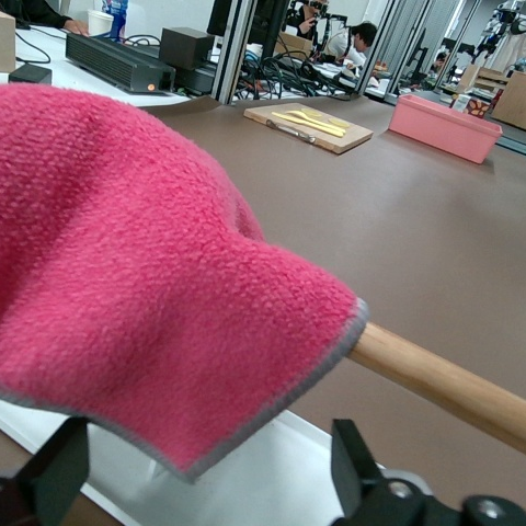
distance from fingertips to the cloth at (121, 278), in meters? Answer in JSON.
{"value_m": 0.075}
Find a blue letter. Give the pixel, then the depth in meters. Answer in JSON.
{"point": null, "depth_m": null}
